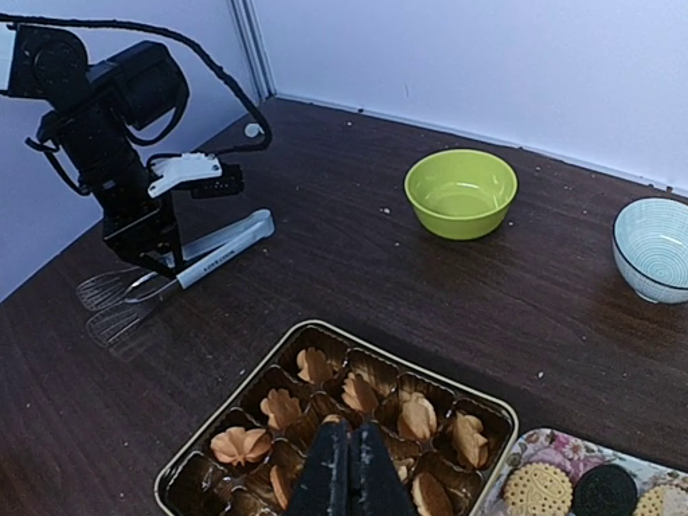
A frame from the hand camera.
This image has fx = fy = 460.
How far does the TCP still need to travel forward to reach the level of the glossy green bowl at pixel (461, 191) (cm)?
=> around 38.9 centimeters
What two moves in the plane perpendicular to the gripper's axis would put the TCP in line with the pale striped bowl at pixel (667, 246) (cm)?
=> 30.5 centimeters right; 9.9 centimeters down
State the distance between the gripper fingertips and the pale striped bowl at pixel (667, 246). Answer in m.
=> around 0.402 meters
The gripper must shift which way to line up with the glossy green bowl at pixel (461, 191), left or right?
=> right
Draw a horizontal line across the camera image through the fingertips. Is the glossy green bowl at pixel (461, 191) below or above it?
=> above
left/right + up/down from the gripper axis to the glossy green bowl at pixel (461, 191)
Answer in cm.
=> 12.9 centimeters right; 10.5 centimeters down
